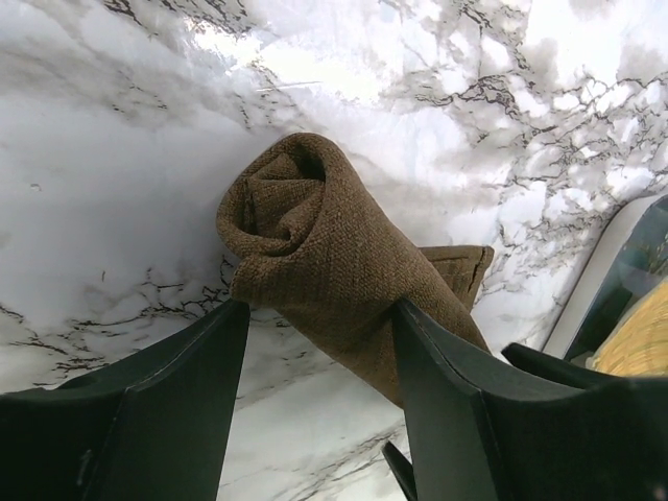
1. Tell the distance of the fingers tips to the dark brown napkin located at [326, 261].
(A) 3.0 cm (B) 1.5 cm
A
